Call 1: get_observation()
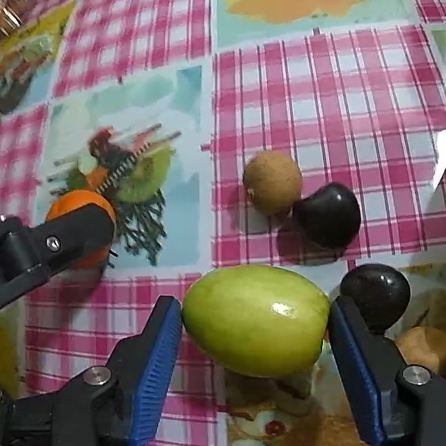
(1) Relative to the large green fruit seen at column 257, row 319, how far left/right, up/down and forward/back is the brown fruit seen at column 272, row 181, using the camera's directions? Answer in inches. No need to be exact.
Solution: right: 0 in, up: 2 in, forward: 1 in
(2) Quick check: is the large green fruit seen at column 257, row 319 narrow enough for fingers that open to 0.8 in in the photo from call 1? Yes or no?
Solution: no
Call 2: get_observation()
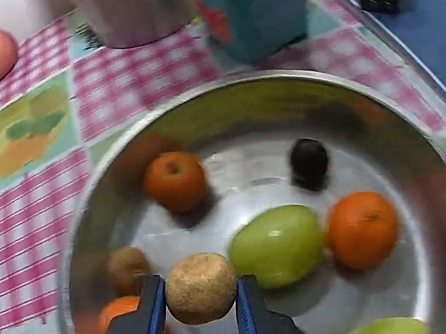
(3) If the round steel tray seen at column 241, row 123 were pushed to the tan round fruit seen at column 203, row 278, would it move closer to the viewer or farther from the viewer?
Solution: closer
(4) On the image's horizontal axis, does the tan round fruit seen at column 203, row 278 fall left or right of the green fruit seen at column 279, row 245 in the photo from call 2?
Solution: left
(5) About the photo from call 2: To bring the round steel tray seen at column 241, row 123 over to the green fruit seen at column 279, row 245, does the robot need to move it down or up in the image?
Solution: down
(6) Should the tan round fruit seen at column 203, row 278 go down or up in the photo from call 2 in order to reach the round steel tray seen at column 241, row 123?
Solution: up
